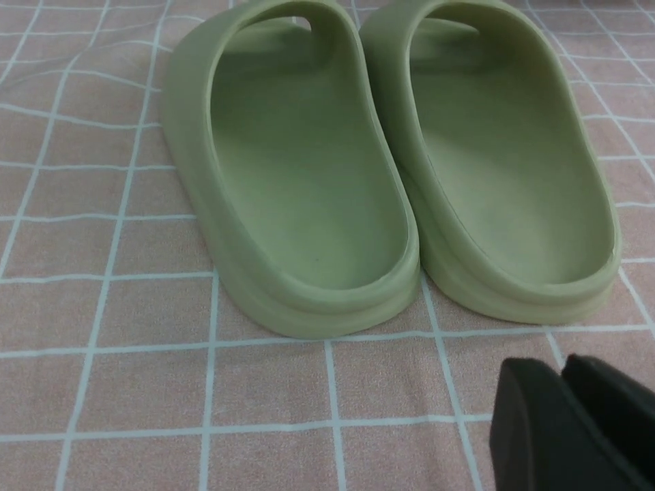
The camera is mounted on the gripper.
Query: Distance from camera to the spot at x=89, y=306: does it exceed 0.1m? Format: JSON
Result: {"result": true}
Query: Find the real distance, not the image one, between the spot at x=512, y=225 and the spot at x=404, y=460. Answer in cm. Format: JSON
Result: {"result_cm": 12.5}
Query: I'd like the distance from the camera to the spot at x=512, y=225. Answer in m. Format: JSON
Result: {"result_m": 0.290}
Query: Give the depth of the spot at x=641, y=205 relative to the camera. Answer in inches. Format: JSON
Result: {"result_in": 13.3}
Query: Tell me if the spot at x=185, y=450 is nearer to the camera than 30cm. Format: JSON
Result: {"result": true}
